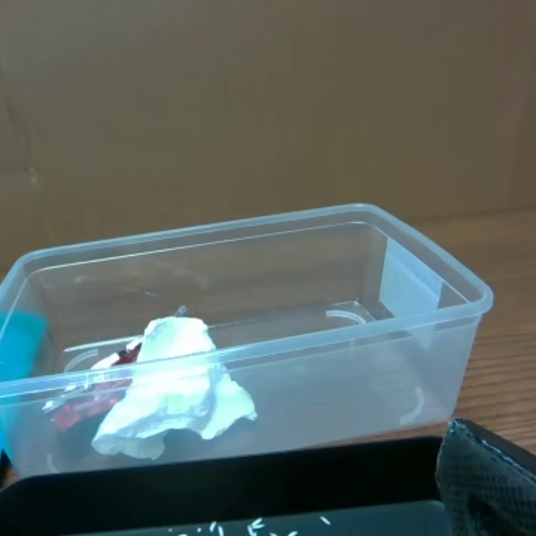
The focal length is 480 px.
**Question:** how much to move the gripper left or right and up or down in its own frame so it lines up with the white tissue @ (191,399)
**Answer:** Left by 10 mm, down by 120 mm.

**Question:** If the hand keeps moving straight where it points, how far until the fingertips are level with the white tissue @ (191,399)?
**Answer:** 156 mm.

